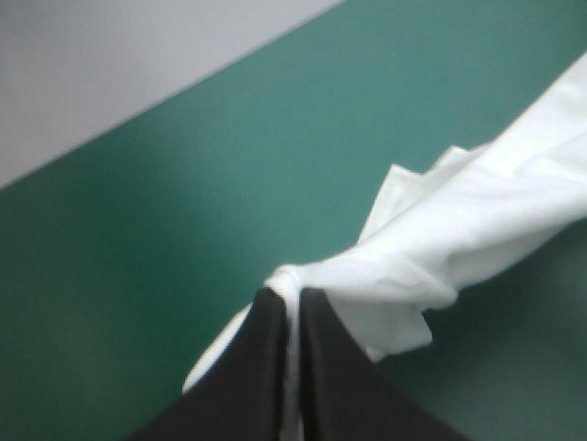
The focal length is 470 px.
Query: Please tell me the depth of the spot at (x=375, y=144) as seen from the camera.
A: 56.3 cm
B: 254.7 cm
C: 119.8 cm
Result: A
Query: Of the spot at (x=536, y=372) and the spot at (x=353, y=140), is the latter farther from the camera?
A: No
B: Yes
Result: B
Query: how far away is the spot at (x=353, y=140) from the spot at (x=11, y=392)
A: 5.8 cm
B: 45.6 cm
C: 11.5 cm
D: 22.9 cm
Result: B
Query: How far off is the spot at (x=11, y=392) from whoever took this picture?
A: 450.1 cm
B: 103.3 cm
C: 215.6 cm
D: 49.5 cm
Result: D
